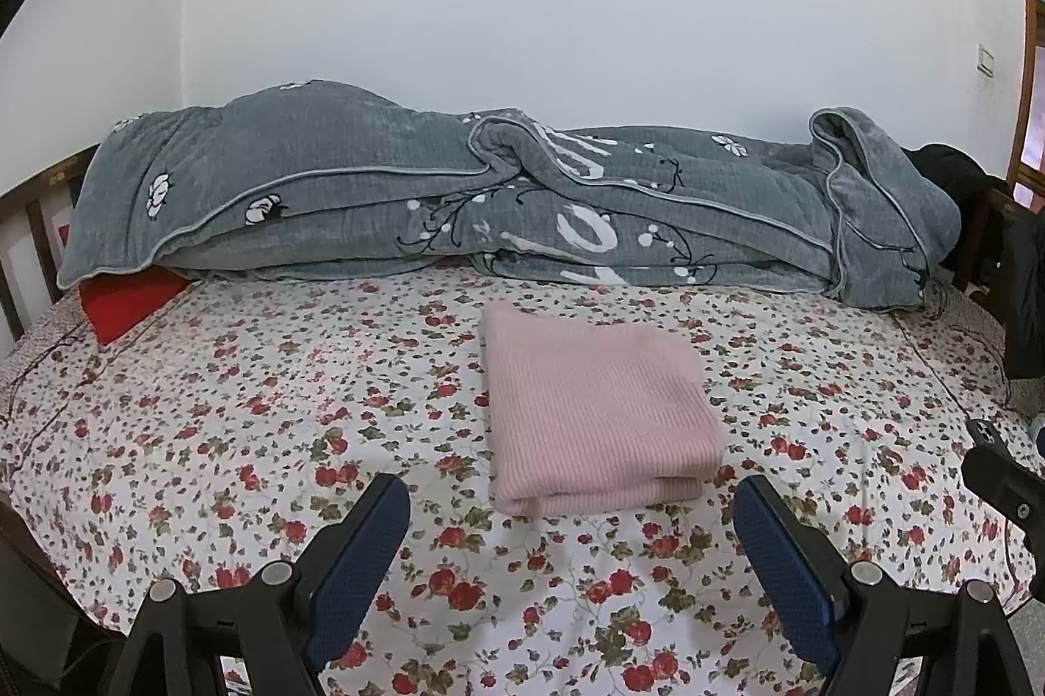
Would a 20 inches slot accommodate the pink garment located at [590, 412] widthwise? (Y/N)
Y
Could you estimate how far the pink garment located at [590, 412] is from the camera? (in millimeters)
369
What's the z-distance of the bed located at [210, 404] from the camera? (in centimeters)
40.3
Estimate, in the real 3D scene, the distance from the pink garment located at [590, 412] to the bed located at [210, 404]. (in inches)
17.2
